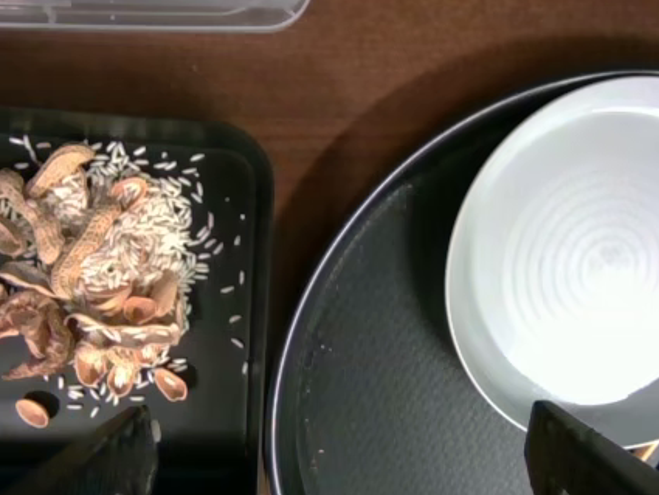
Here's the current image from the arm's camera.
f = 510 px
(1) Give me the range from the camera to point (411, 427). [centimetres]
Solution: approx. 27.2 centimetres
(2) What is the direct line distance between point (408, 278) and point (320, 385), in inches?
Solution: approx. 2.9 inches
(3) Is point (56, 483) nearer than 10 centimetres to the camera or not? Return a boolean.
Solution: true
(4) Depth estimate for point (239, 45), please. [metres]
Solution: approx. 0.241 metres
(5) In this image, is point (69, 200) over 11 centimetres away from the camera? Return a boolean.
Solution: true
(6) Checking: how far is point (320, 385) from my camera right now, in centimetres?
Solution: approx. 26.5 centimetres
